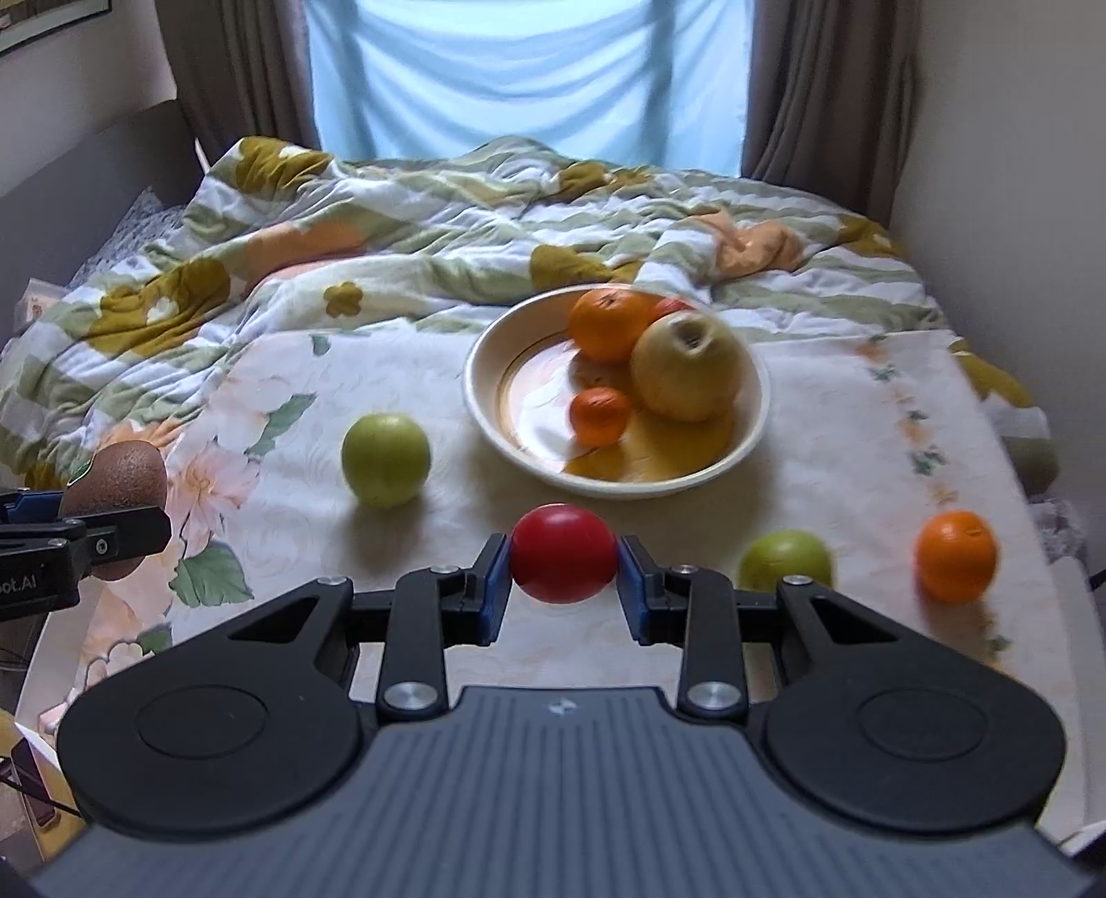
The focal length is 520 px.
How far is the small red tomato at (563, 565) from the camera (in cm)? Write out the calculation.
Actual size ~ 2.8 cm
Opposite edges: (563, 503), (563, 603)
Size in pixels = 603 - 503 = 100 px
Distance from the camera = focal length * actual size / size in pixels = 520 * 2.8 / 100 = 14.6 cm
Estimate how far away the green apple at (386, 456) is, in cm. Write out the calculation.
Actual size ~ 5.3 cm
Opposite edges: (386, 413), (386, 508)
Size in pixels = 508 - 413 = 95 px
Distance from the camera = focal length * actual size / size in pixels = 520 * 5.3 / 95 = 29.0 cm
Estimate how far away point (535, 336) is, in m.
0.381
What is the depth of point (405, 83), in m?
1.244
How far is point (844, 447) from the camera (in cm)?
31.9
